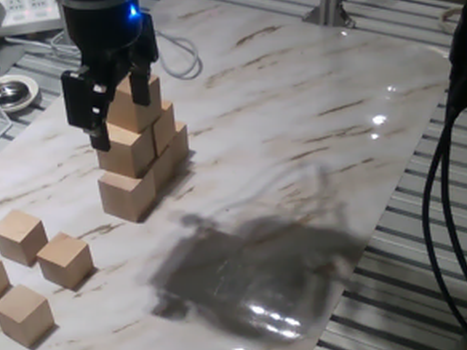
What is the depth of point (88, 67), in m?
0.745
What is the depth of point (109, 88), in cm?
76.7
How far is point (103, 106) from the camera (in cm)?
77.5
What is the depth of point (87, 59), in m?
0.745
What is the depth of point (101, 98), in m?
0.770
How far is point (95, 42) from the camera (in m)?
0.726
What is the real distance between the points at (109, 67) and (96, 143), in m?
0.083
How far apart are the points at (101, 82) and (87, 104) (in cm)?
3.5
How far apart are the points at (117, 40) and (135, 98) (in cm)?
14.0
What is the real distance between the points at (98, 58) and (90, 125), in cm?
6.8
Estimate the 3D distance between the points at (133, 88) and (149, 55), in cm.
4.5
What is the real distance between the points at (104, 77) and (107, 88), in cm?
1.2
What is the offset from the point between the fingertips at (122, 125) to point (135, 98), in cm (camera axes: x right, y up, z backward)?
1.2, 3.7, -2.2
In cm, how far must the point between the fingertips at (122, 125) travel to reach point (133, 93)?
4.6
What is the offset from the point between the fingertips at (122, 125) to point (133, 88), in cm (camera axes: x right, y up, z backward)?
1.1, 4.5, -1.2
